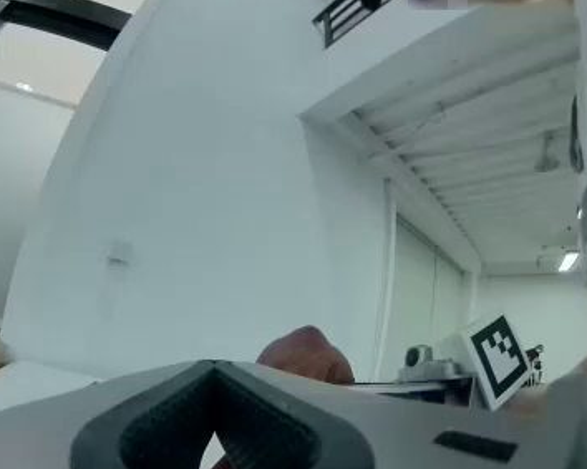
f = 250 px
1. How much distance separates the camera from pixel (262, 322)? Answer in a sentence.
The distance from the camera to pixel (262, 322) comes out to 120.7 cm.
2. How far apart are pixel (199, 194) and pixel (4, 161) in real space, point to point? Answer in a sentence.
The Euclidean distance from pixel (199, 194) to pixel (4, 161) measures 103.6 cm.
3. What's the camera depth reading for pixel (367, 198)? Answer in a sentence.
Measured from the camera, pixel (367, 198) is 204.2 cm away.
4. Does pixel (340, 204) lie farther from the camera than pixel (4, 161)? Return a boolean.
True
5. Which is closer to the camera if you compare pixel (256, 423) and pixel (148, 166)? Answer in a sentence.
Out of pixel (256, 423) and pixel (148, 166), closest to the camera is pixel (256, 423).
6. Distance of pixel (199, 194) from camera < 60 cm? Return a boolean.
False
